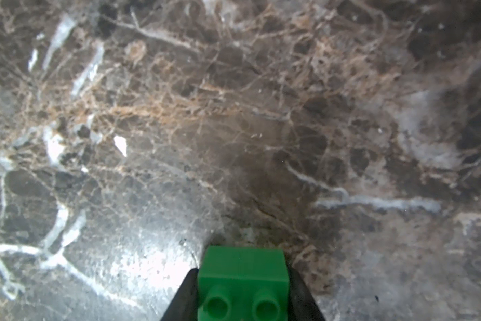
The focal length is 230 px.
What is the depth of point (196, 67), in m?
0.091
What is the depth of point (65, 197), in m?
0.102
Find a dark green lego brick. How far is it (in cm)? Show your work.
Position in the image: (241, 275)
Opposite edges: (198, 295), (288, 295)
Size in pixels = 288 - 198 = 90 px
True size ~ 3.0 cm
Distance from the camera = focal length * true size / size in pixels = 230 * 3.0 / 90 = 7.7 cm
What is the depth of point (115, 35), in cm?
9.3
